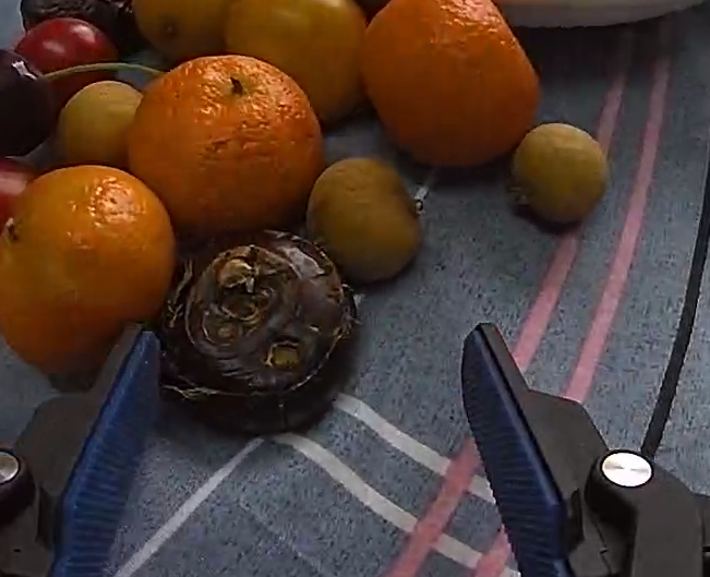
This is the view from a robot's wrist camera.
### Distance from the surface at (179, 202) to the surface at (437, 508)?
8.1 cm

### Checking: how far is the surface at (666, 59) from my camera right now?
19.1 cm

### Could you estimate how far the surface at (238, 253) is from the camera?
13.3 cm

### From the camera, how far is the surface at (0, 144)?
14.0 cm

### i need the depth for the surface at (111, 176)
12.3 cm

### How far from the camera would you say the surface at (437, 508) is?
12.5 cm

### What's the distance to the surface at (179, 202) from the camera position?
13.7 cm

